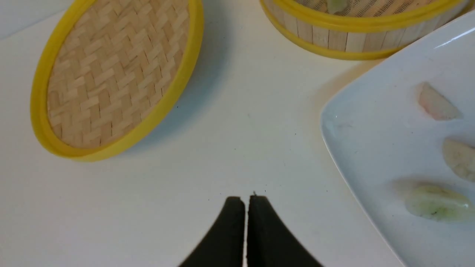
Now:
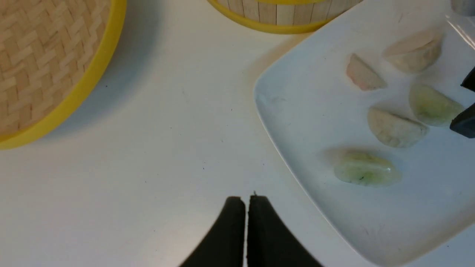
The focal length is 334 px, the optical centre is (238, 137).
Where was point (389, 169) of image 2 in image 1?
[466, 205]
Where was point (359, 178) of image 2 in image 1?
[431, 213]
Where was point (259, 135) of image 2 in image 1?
[324, 161]
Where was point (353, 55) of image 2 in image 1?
[426, 83]
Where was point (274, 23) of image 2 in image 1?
[342, 50]
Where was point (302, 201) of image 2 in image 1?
[368, 233]
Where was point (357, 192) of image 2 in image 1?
[428, 227]
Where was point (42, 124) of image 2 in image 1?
[123, 141]
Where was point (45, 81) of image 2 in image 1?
[124, 101]
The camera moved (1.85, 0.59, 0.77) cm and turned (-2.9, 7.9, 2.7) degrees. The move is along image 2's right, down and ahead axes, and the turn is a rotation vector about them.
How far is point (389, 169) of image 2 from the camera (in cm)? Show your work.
Same point in image 1: (466, 205)
Lens distortion: small
With the camera's turn undone = (466, 205) rotated by (2.9, -7.9, -2.7) degrees = (405, 174)
Shift in x = 405 - 389 = 16 px
Pixels from centre = 405 - 238 = 167 px
Depth = (focal length · move right - pixels from centre · move ahead) / shift = (334 · 1.85 - 167 · 0.77) / 16 = (617.9 - 128.59) / 16 = 489.31 / 16 = 30.6 cm
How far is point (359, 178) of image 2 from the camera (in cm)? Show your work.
Same point in image 1: (431, 213)
Lens distortion: small
With the camera's turn undone = (431, 213) rotated by (2.9, -7.9, -2.7) degrees = (375, 184)
Shift in x = 375 - 359 = 16 px
Pixels from centre = 375 - 238 = 137 px
Depth = (focal length · move right - pixels from centre · move ahead) / shift = (334 · 1.85 - 137 · 0.77) / 16 = (617.9 - 105.49) / 16 = 512.41 / 16 = 32.0 cm
